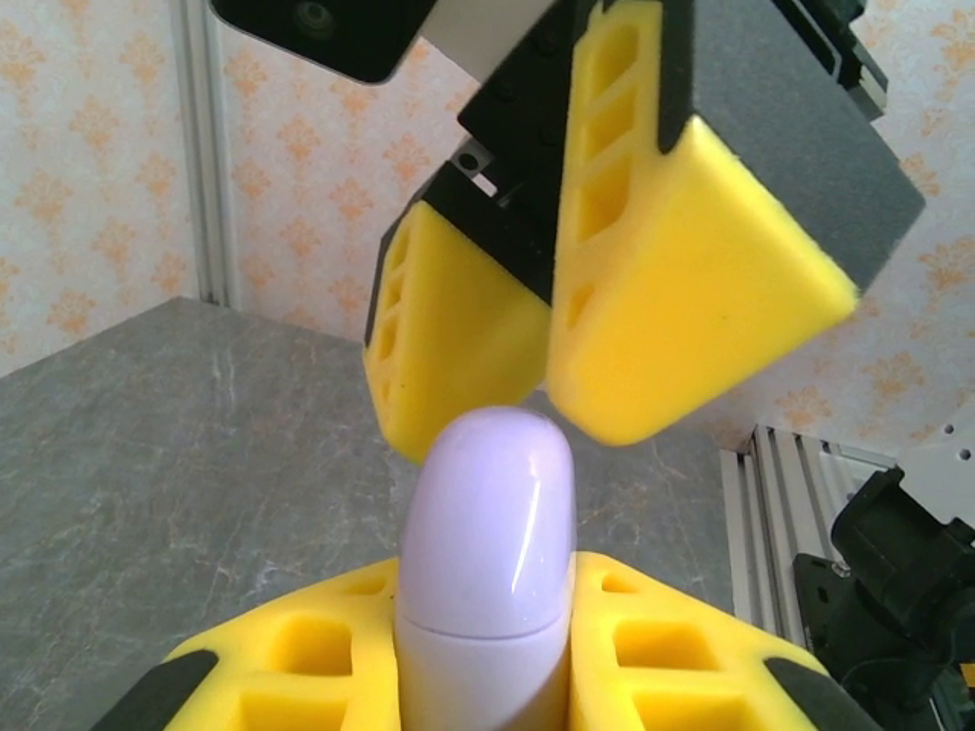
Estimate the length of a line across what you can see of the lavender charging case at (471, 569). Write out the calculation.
Physical size ≈ 1.9 cm
Edges: (399, 569), (572, 569)
Apparent size = 572 - 399 = 173 px
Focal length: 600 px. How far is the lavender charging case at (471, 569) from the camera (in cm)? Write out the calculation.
Distance = focal length × physical size / apparent size = 600 × 1.9 / 173 = 6.6 cm
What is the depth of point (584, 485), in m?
0.557
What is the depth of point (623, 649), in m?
0.070
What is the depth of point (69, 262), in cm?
63.3
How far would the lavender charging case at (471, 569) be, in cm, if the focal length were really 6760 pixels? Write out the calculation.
Distance = focal length × physical size / apparent size = 6760 × 1.9 / 173 = 74.2 cm
